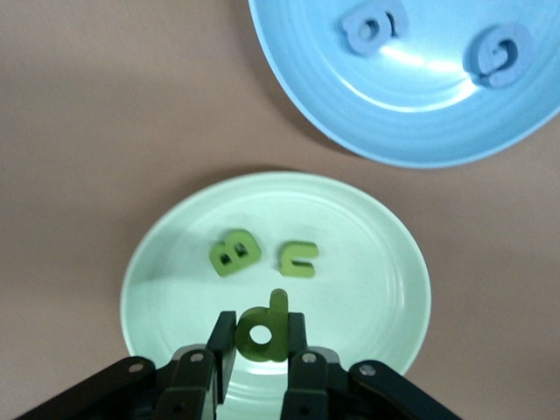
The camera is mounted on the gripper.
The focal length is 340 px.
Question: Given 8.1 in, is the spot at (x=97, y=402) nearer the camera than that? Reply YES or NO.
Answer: YES

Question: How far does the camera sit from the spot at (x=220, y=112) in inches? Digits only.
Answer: 7.8

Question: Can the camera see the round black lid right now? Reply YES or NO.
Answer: NO

